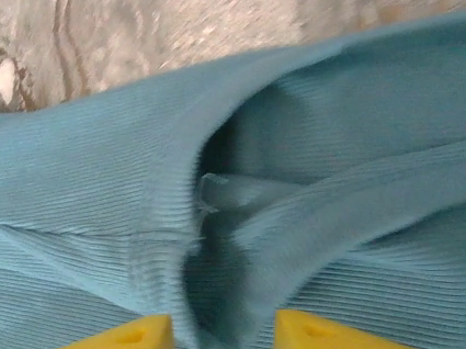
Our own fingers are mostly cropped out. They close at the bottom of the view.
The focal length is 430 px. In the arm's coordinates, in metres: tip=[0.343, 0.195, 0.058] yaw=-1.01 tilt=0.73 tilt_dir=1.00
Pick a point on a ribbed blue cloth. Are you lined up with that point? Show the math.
Ribbed blue cloth: pixel (370, 180)
Going straight down, the gripper lands at: (260, 316)
Gap right in the picture ≈ 0.032 m
Gap up in the picture ≈ 0.036 m
Picture right, in the arm's axes = (cos(yaw), sin(yaw)) = (cos(-1.01), sin(-1.01)) = (0.532, -0.847)
Picture up, in the arm's axes = (-sin(yaw), cos(yaw)) = (0.847, 0.532)
Move = gap right · picture right + gap up · picture up = 0.032 · (0.532, -0.847) + 0.036 · (0.847, 0.532) = (0.048, -0.008) m
Goal = tip + move = (0.343, 0.195) + (0.048, -0.008) = (0.391, 0.187) m
Length of the move = √(0.048² + (-0.008)²) = 0.049 m
Lined up (within 0.02 m)? 0.049 ≥ 0.02, so no
